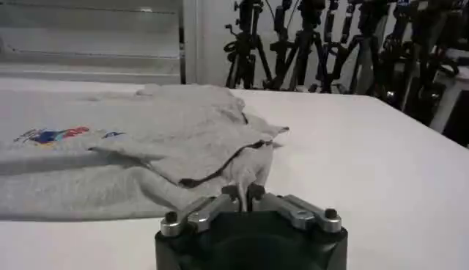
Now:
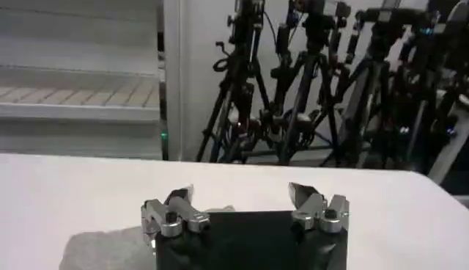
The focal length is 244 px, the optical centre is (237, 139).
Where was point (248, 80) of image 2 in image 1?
[251, 52]
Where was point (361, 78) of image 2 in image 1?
[354, 53]
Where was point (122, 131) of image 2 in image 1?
hidden
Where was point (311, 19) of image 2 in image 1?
[304, 2]
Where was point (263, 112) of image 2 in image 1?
[265, 82]
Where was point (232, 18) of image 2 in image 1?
[238, 3]
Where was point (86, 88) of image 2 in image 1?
[123, 65]
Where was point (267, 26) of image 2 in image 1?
[272, 15]
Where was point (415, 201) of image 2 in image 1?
[355, 107]
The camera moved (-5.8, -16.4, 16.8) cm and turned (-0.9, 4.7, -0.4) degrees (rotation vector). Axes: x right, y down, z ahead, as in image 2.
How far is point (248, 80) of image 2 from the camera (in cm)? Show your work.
In image 1: (251, 52)
Lens distortion: small
Without the rotation = (251, 52) rotated by (0.9, -4.7, 0.4) degrees = (232, 48)
Shift in y = 48 - 80 = -32 px
Pixels from centre = 48 - 139 = -91 px
Depth = (focal length * move down - pixels from centre * move ahead) / shift = (244 * (-16.4) - (-91) * 16.8) / (-32) = (-4001.6 - (-1528.8)) / (-32) = -2472.8 / (-32) = 77.3 cm
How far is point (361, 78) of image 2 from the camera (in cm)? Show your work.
In image 1: (354, 53)
Lens distortion: small
Without the rotation = (354, 53) rotated by (0.9, -4.7, 0.4) degrees = (331, 52)
Shift in x = 331 - 361 = -30 px
Pixels from centre = 331 - 237 = 94 px
Depth = (focal length * move right - pixels from centre * move ahead) / shift = (244 * (-5.8) - 94 * 16.8) / (-30) = (-1415.2 - 1579.2) / (-30) = -2994.4 / (-30) = 99.8 cm
